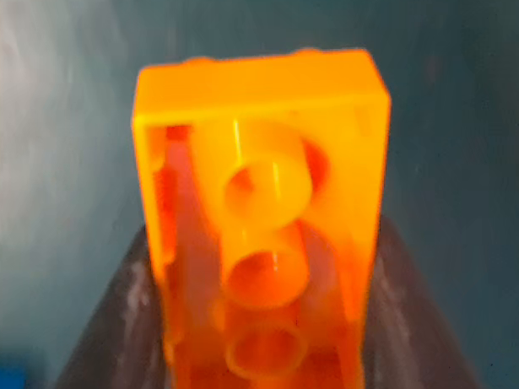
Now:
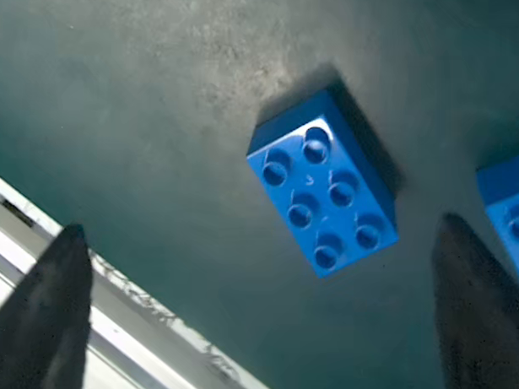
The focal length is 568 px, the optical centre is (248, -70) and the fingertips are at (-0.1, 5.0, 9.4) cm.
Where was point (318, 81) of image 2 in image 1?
[21, 360]
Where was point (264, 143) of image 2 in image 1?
out of view
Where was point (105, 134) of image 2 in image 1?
out of view
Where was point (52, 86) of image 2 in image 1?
out of view
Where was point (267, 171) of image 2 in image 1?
out of view
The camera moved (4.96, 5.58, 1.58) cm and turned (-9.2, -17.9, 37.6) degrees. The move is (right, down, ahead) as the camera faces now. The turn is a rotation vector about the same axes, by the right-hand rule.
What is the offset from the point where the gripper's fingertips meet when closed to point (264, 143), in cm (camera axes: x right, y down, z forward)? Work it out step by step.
Match in image 1: out of view, so can't triangulate
Depth by eye ≈ 19.3 cm
Right of the camera ≈ 0.5 cm
Down from the camera ≈ 6.8 cm
From the fingertips = (right, down, depth) - fingertips = (0.5, 6.8, 19.3) - (-0.1, 5.0, 9.4) = (0.6, 1.8, 9.9) cm
Between the fingers? no
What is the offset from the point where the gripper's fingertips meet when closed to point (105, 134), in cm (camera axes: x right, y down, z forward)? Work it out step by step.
Match in image 1: out of view, so can't triangulate
Depth by eye ≈ 22.3 cm
Right of the camera ≈ -5.6 cm
Down from the camera ≈ 7.5 cm
From the fingertips = (right, down, depth) - fingertips = (-5.6, 7.5, 22.3) - (-0.1, 5.0, 9.4) = (-5.5, 2.5, 12.9) cm
Between the fingers? no
